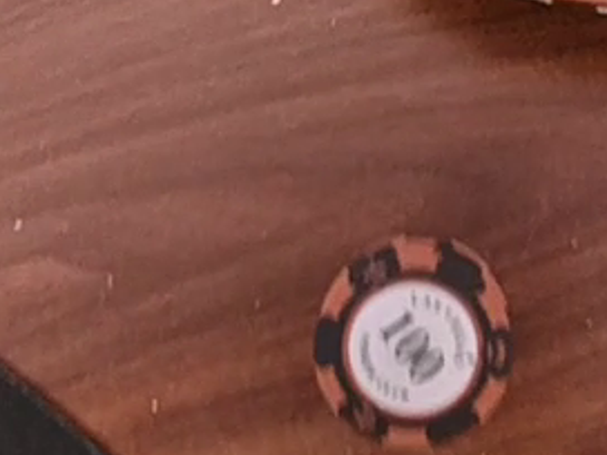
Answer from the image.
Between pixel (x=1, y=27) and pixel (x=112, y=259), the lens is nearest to pixel (x=112, y=259).
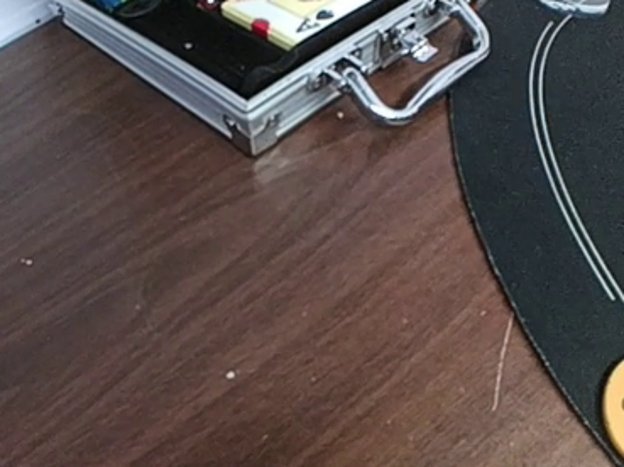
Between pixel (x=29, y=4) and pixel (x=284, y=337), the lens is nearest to pixel (x=284, y=337).
